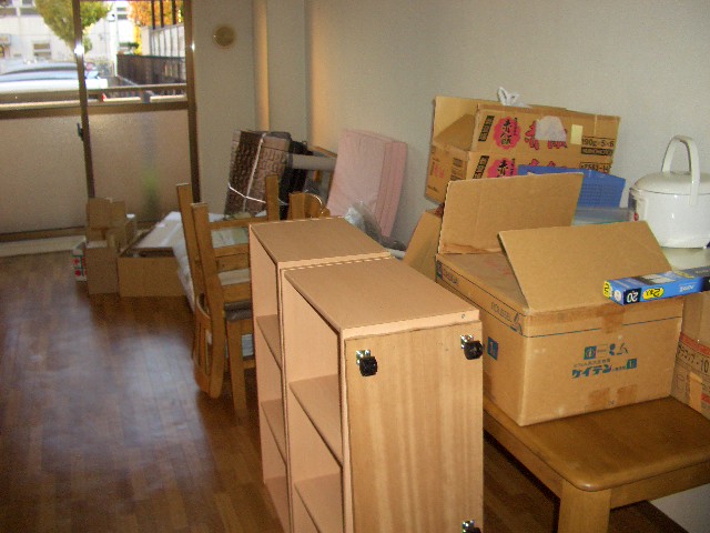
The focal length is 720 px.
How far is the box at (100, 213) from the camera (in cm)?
443.3
